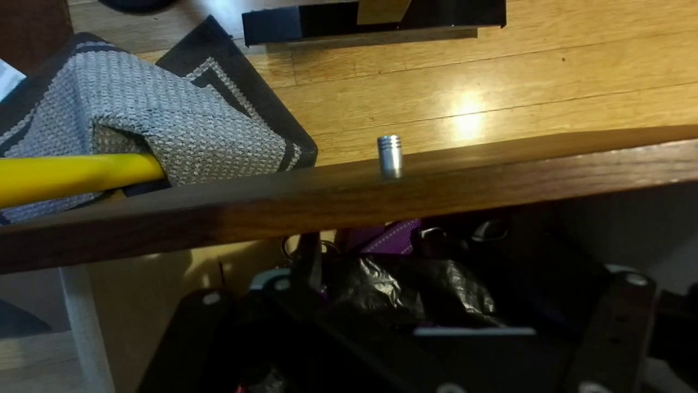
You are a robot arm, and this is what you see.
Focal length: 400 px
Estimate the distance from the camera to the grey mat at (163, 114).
87.1 centimetres
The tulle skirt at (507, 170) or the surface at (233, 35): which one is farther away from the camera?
No tulle skirt in view
